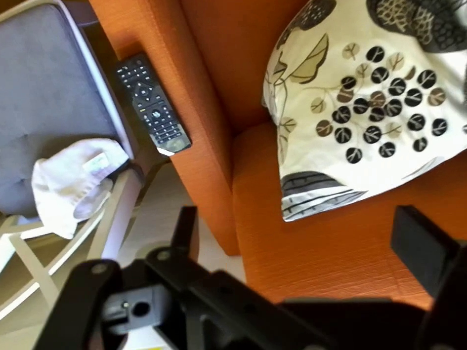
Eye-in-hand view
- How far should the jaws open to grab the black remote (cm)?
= 5.2
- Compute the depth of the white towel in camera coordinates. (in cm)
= 76.3
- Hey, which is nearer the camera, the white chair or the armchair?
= armchair
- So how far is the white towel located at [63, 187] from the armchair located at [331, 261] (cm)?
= 57.0
